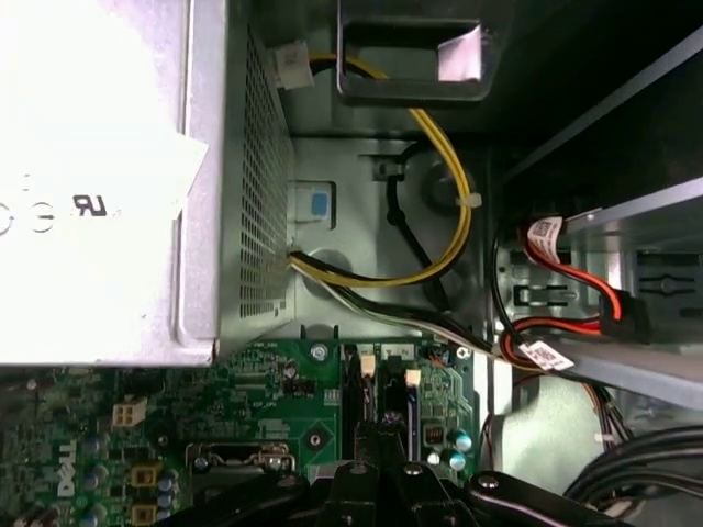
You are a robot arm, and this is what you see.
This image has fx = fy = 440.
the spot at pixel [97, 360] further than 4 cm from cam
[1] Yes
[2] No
1
